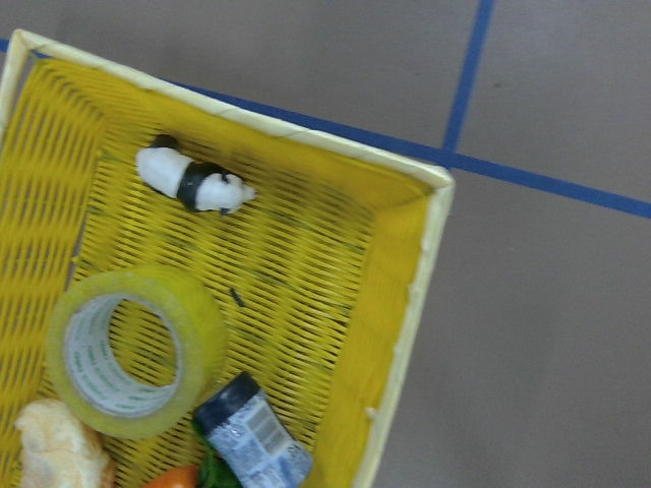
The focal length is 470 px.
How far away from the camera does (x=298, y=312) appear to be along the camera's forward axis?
13.31 inches

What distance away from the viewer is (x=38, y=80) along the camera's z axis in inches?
12.26

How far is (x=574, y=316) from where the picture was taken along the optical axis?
1.063 ft

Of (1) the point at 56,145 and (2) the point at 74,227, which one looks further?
(2) the point at 74,227

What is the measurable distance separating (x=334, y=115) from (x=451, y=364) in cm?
19.8

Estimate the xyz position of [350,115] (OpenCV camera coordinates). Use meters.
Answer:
(0.018, -0.091, 0.337)

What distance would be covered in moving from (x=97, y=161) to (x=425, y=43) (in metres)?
0.258

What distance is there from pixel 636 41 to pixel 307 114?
0.740ft

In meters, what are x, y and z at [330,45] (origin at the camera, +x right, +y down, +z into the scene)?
(0.003, -0.142, 0.337)

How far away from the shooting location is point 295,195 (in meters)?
0.338

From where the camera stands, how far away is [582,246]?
0.321 meters

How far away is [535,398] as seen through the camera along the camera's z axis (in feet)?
1.084

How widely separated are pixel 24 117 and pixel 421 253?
27.4cm

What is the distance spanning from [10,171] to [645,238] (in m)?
0.429

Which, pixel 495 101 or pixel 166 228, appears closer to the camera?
pixel 495 101

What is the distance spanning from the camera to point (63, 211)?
13.78 inches

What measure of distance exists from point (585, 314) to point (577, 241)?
0.051 metres

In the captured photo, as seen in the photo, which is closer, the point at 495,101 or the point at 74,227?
the point at 495,101

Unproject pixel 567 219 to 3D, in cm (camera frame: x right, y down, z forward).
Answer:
(16.5, -1.6, 32.1)

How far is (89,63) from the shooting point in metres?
0.291

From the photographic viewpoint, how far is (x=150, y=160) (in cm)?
31.0
